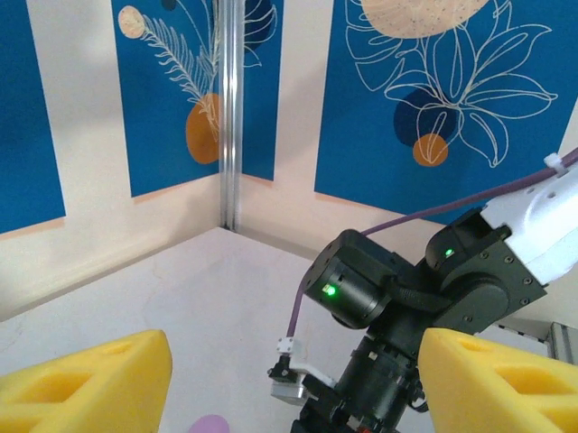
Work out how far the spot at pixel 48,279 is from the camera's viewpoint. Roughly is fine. Around 59 cm.
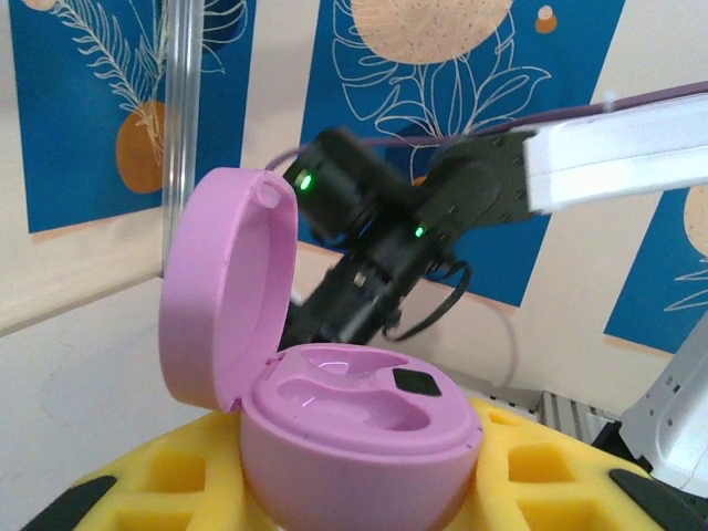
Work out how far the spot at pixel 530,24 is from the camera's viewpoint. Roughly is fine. Around 58 cm.
